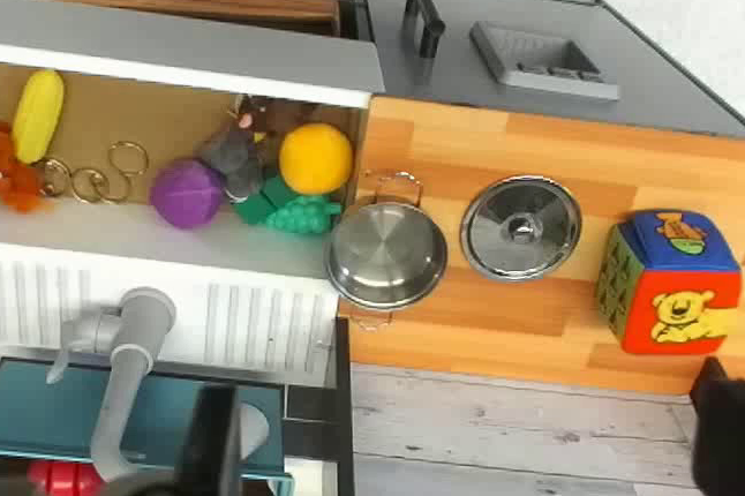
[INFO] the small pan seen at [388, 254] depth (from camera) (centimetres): 68
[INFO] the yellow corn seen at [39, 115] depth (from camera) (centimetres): 72
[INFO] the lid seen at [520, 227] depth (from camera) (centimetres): 68
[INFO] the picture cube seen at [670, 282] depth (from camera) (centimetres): 62
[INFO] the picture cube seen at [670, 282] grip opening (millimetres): 113
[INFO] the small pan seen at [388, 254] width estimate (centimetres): 10
